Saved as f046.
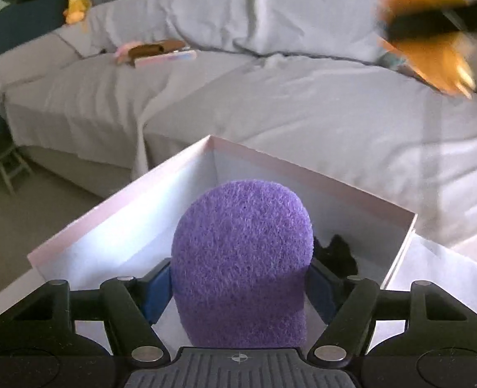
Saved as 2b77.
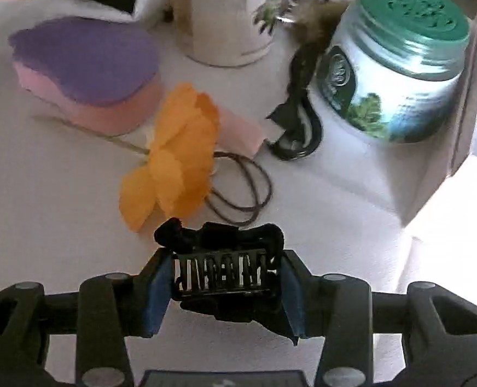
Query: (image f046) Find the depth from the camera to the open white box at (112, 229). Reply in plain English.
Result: Around 232 millimetres.
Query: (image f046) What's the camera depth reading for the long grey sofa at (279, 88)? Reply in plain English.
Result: 710 millimetres.
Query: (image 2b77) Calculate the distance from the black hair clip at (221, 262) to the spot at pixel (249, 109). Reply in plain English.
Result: It comes to 143 millimetres.
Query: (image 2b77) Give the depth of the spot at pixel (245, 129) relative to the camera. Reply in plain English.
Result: That's 222 millimetres.
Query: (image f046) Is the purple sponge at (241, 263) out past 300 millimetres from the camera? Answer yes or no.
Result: no
